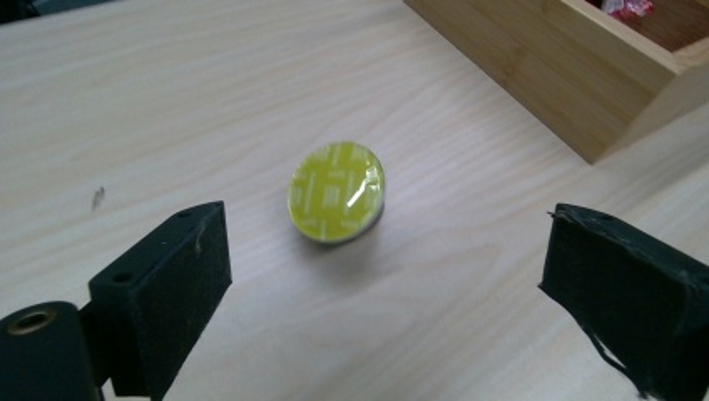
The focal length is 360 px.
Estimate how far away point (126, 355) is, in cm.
6.2
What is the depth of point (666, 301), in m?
0.064
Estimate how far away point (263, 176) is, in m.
0.227
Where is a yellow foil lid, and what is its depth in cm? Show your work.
Location: (335, 194)
Endpoints: (288, 193), (383, 193)
Apparent size = 383 - 288 = 95 px
Actual size ≈ 4.9 cm
Depth = focal length * actual size / apparent size = 360 * 4.9 / 95 = 18.6 cm
